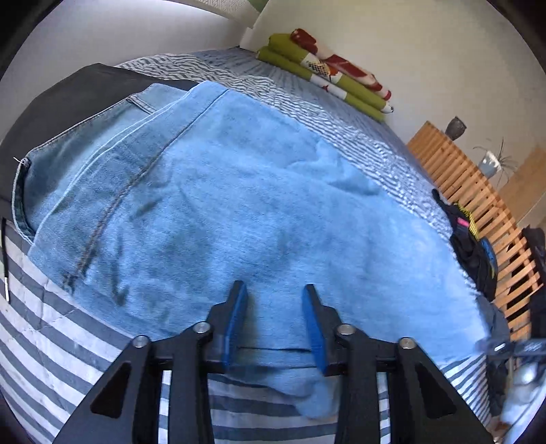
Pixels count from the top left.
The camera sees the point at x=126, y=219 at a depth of four inches.
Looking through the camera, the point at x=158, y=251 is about four inches away.
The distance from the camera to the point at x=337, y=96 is forty-four inches.
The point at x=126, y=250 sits four inches from the camera.
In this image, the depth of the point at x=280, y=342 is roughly four inches.
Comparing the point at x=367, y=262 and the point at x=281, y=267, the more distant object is the point at x=367, y=262.
